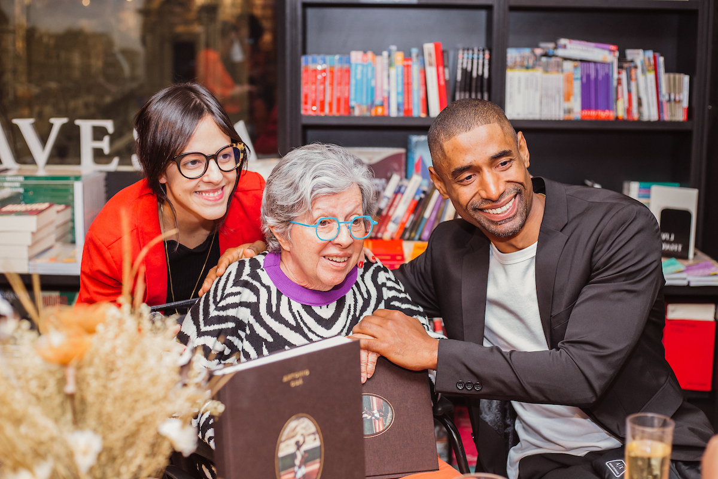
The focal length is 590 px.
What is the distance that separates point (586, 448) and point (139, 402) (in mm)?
1373

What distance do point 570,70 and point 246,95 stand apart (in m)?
1.77

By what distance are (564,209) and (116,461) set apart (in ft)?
4.63

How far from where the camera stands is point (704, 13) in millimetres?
2908

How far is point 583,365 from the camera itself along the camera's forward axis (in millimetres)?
1518

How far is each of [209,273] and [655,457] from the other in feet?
4.29

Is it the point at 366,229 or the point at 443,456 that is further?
the point at 443,456

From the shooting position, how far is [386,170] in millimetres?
3189

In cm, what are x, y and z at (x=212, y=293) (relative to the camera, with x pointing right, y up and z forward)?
(-41, -15, 165)

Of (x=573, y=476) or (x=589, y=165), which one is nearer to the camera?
(x=573, y=476)

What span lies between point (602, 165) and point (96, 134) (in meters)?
2.84

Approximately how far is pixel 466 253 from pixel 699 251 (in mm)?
1827

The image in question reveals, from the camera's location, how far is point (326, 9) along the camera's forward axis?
323cm

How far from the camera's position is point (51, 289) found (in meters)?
2.98

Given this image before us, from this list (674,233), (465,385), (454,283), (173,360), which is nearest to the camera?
(173,360)

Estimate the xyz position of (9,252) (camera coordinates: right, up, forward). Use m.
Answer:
(-1.63, -0.06, 2.77)

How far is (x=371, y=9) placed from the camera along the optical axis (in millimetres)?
3215

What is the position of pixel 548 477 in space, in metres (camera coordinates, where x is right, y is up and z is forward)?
(0.52, -0.66, 1.65)

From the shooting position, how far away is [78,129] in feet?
11.2

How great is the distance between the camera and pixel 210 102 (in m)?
1.87

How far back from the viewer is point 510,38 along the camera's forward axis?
325 centimetres

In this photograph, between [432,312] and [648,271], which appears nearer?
[648,271]

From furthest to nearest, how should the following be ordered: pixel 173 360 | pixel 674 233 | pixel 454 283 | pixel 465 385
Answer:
1. pixel 674 233
2. pixel 454 283
3. pixel 465 385
4. pixel 173 360
